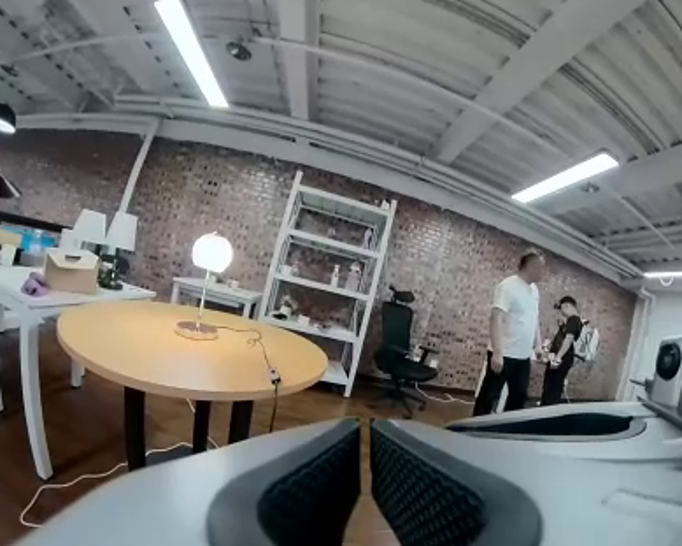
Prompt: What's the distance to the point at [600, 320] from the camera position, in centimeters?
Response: Its depth is about 338.8 centimeters.

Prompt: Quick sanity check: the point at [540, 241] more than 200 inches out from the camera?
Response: no

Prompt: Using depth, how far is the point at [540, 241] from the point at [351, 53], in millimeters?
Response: Close to 3516 millimeters.

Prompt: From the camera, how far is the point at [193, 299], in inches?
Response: Roughly 114.6 inches.

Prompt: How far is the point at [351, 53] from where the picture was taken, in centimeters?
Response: 196.4 centimeters or so.

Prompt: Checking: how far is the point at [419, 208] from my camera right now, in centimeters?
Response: About 320.8 centimeters from the camera.

